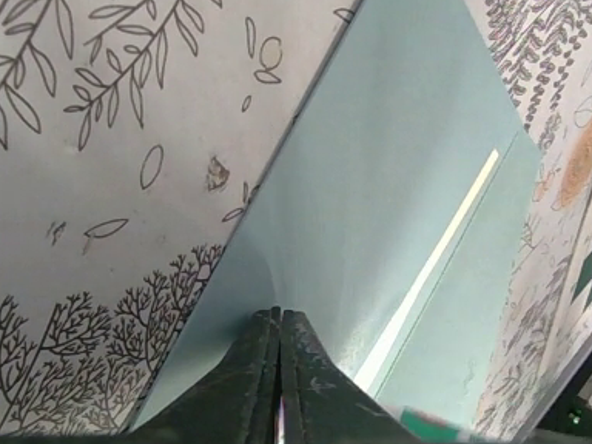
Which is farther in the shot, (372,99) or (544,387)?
(544,387)

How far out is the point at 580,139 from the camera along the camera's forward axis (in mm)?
284

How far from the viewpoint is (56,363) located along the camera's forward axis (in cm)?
10.9

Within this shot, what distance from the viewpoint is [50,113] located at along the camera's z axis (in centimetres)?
9.0

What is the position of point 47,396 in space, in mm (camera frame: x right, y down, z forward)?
(-42, 30, 110)

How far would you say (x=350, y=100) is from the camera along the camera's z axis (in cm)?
14.3

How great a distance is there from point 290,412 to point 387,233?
10.0 centimetres

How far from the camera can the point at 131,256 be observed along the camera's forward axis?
112 millimetres

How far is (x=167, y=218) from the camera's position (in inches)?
4.53

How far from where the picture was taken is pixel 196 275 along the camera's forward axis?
0.418ft

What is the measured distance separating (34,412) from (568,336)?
41.6 cm

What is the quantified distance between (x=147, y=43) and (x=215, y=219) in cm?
3.8

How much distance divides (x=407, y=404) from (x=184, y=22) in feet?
0.63

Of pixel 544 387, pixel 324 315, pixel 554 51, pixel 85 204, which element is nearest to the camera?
pixel 85 204

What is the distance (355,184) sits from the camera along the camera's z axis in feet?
0.52

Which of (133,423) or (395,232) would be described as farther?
(395,232)

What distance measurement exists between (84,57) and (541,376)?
0.42 metres

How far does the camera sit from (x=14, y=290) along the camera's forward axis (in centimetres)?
9.7

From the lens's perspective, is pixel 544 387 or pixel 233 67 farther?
pixel 544 387

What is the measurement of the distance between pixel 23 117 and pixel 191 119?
30mm

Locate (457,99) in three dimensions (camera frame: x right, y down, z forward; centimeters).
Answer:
(4.4, -3.3, 18.1)

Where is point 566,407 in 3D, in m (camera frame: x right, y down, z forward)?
(0.214, 0.147, 0.522)

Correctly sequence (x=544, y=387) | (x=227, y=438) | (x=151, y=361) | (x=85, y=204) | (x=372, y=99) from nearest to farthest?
1. (x=227, y=438)
2. (x=85, y=204)
3. (x=151, y=361)
4. (x=372, y=99)
5. (x=544, y=387)
